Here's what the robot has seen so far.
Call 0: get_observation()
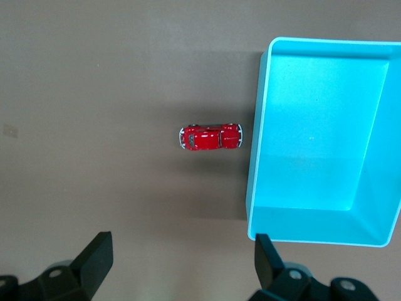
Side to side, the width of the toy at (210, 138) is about 4.4 centimeters.
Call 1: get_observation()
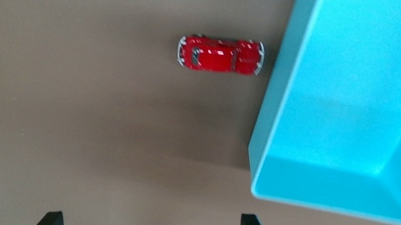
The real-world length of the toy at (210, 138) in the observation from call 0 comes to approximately 11.8 centimeters.
